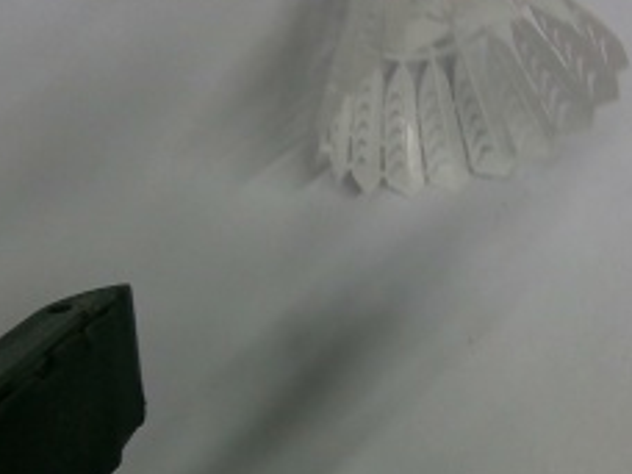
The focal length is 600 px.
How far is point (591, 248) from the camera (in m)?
0.159
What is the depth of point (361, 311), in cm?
14.9
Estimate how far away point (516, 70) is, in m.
0.154
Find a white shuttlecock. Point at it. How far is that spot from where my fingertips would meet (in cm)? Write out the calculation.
Where the fingertips would meet: at (417, 331), depth ≈ 11.4 cm
White shuttlecock: at (478, 65), depth ≈ 15.3 cm
Forward = object depth - fingertip depth = 15.3 - 11.4 = 3.9 cm
Right of the fingertips ≈ 1.9 cm
Down from the fingertips ≈ -6.5 cm
Straight-line distance = sqrt(forward^2 + right^2 + down^2) = sqrt(3.9^2 + 1.9^2 + (-6.5)^2) = 7.8 cm
